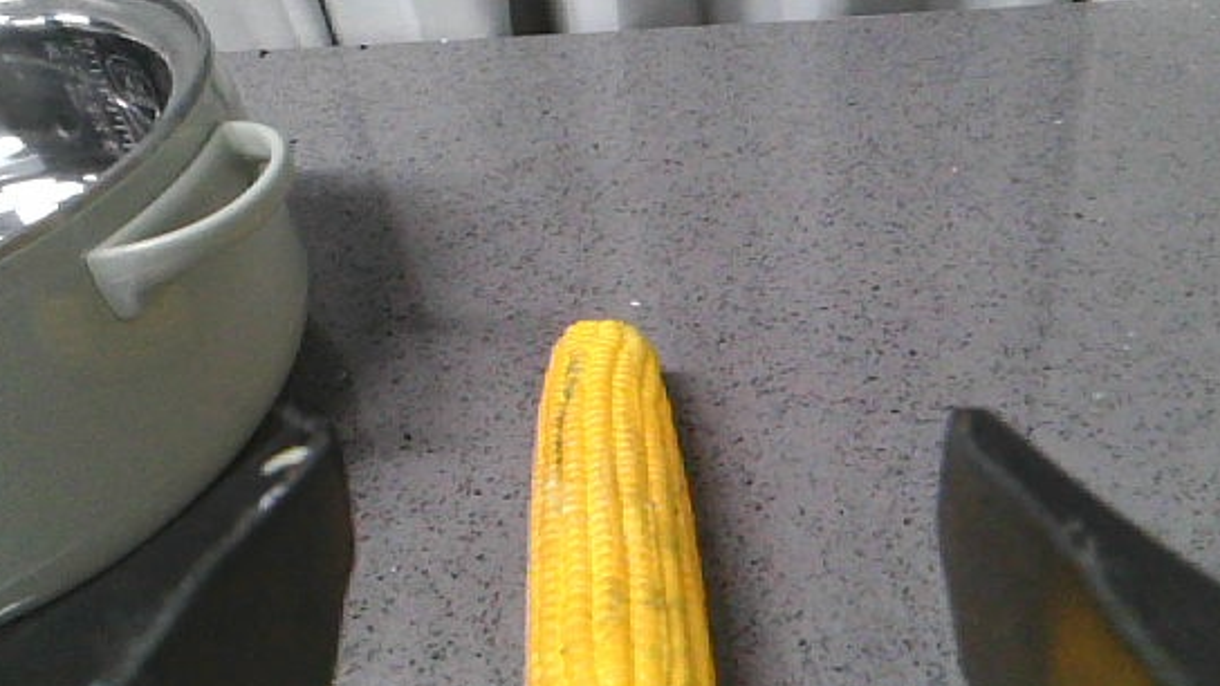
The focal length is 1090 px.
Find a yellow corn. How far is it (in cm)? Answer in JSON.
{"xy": [617, 628], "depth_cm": 27.6}
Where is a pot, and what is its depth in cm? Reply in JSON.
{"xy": [108, 263], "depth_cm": 30.9}
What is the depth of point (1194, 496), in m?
0.35
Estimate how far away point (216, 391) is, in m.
0.36
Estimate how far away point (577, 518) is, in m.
0.30
